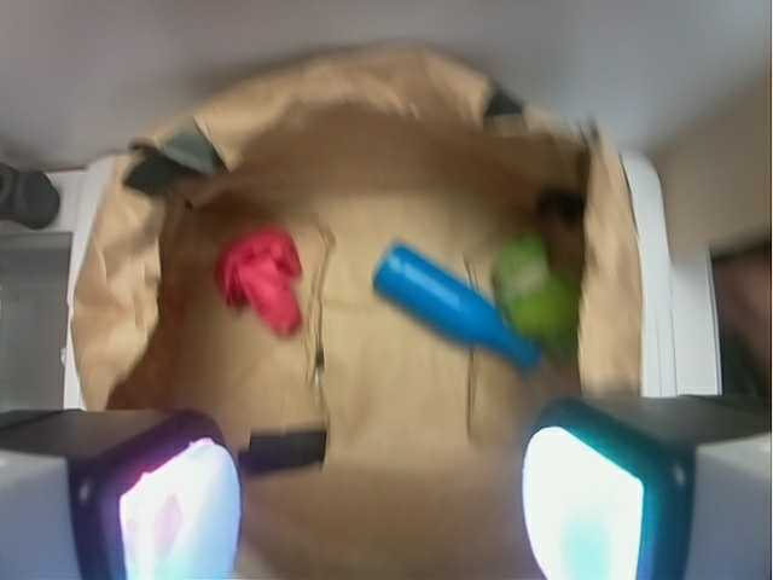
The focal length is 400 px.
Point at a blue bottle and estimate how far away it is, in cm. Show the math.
Pixel: (406, 278)
Edges: (381, 262), (537, 362)
Size in pixels = sqrt((537 - 381)^2 + (362 - 262)^2) = 185 px
Physical size ≈ 12.1 cm
Depth = focal length * physical size / size in pixels = 400 * 12.1 / 185 = 26.2 cm
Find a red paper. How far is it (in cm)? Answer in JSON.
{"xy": [259, 266], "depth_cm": 23.5}
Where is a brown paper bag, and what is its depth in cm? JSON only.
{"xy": [406, 438], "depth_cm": 25.8}
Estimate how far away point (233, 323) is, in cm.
27.3
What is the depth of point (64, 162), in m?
0.295
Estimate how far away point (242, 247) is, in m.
0.238
